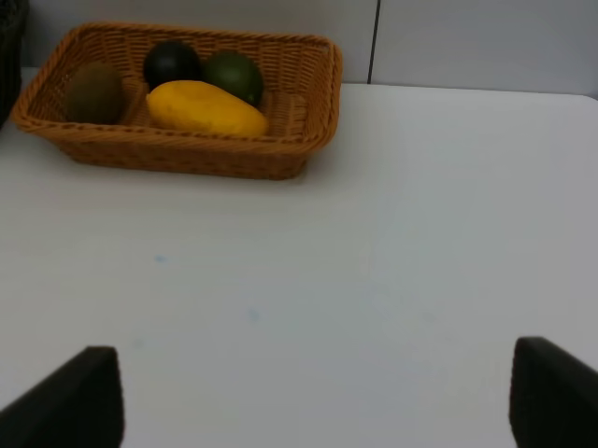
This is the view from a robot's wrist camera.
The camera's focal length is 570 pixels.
[request] In the actual world, the surface at [106, 97] is how far from the surface at [472, 423] in cm? No need to be exact.
[reply] The Euclidean distance from the surface at [106, 97] to the surface at [472, 423] measures 44 centimetres.
[request] Checking: how far is the surface at [392, 397] from the surface at [435, 222] in cm? No need to be exact.
[reply] From the surface at [392, 397] to the surface at [435, 222] it is 19 centimetres.
[request] Give the depth of the surface at [392, 397] relative to the camera. I need it in cm. No need to be exact.
[reply] The depth at the surface at [392, 397] is 41 centimetres.
[request] How far back from the lens is the surface at [435, 222] in cm? No need to be exact.
[reply] Measured from the camera, the surface at [435, 222] is 53 centimetres away.
